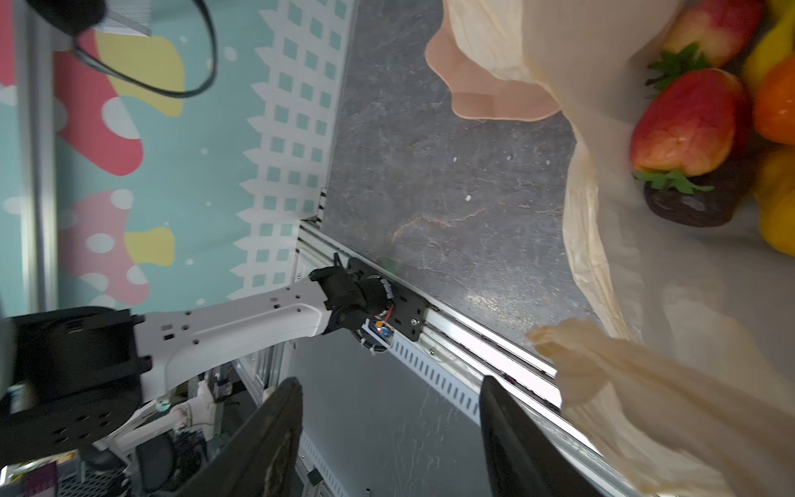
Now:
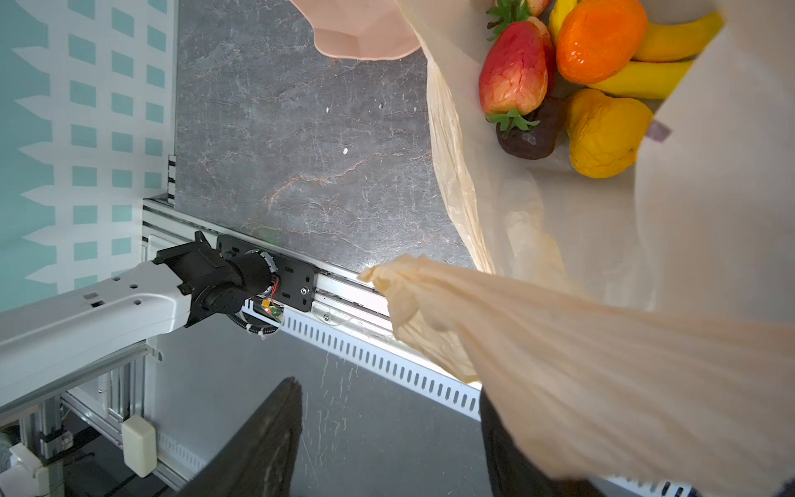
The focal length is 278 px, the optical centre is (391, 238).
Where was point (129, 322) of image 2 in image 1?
[291, 324]
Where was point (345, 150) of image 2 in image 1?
[468, 197]
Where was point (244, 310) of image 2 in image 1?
[362, 327]
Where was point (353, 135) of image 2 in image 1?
[477, 183]
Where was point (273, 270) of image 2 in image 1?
[390, 296]
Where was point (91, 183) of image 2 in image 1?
[272, 207]
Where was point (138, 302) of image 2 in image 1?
[299, 310]
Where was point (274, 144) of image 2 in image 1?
[403, 186]
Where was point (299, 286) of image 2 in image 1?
[410, 316]
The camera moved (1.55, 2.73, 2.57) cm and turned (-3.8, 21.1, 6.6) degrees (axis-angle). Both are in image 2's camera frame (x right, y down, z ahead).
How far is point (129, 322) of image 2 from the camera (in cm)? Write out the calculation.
Match in image 1: (291, 324)
Lens distortion: small
Corrected for the turn = (291, 324) rotated by (3.8, -21.1, -6.6) degrees = (168, 341)
Parallax in x = 168 − 129 = 39 px
Pixels from centre = 168 − 391 = -223 px
Depth = (focal length × move right − pixels from centre × move ahead) / parallax = (278 × 1.55 − (-223) × 2.57) / 39 = (430.9 − (-573.11)) / 39 = 1004.01 / 39 = 25.7 cm
